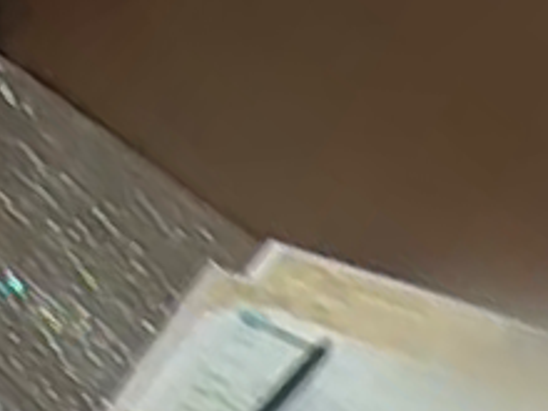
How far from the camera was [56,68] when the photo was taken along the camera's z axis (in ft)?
3.519

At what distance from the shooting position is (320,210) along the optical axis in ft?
3.849

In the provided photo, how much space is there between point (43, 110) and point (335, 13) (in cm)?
24.6

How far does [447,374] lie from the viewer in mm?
872

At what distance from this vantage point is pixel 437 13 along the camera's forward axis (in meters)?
1.119

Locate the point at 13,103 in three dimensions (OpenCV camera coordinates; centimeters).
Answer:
(-16.5, -6.6, 95.5)

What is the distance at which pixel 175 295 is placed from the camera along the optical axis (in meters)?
0.888

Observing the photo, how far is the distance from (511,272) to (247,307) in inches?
15.16

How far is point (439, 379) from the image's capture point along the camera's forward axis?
867 mm

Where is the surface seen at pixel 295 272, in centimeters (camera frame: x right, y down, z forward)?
(1.3, 4.2, 93.6)

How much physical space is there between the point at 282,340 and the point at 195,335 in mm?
53

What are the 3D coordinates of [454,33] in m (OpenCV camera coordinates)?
(0.129, -0.124, 1.127)

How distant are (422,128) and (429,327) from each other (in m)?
0.286

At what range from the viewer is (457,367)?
0.880m

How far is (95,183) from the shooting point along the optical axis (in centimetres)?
93.9

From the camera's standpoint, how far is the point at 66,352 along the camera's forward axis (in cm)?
80.2

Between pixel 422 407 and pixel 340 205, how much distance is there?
0.357 m
